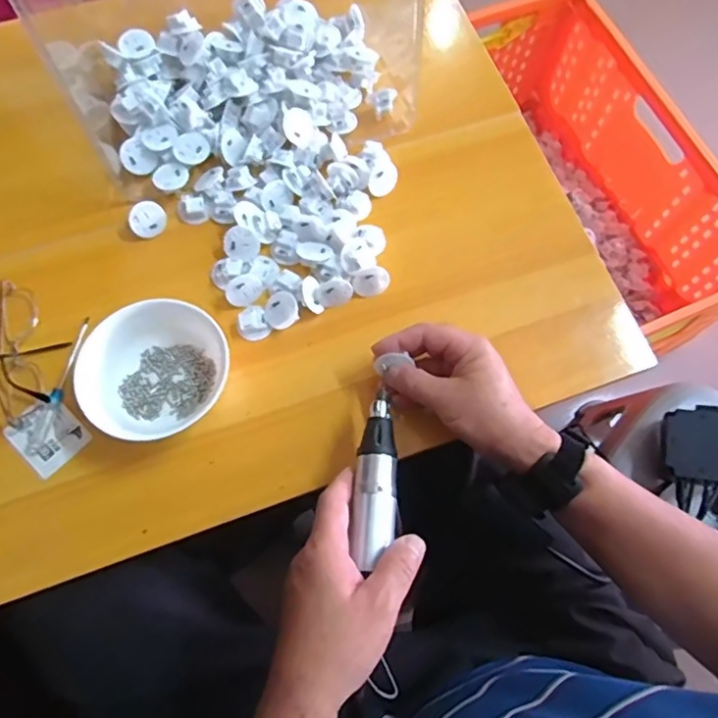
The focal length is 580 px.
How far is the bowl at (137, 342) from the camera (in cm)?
46.9
